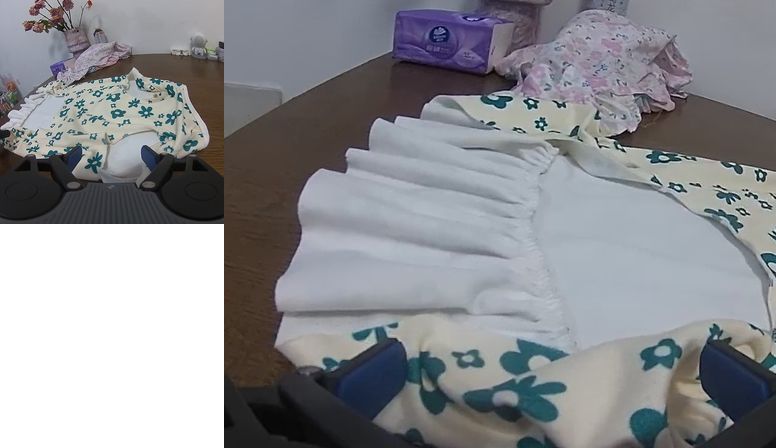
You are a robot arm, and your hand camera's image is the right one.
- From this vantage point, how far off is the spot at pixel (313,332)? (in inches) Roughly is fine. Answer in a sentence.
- The spot at pixel (313,332) appears at a camera distance of 7 in.
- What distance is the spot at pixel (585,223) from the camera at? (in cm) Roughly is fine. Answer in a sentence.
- The spot at pixel (585,223) is at a depth of 28 cm.
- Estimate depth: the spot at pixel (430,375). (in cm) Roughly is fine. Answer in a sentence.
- The spot at pixel (430,375) sits 15 cm from the camera.
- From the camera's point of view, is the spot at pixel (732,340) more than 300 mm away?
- nope
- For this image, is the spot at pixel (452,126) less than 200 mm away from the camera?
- nope
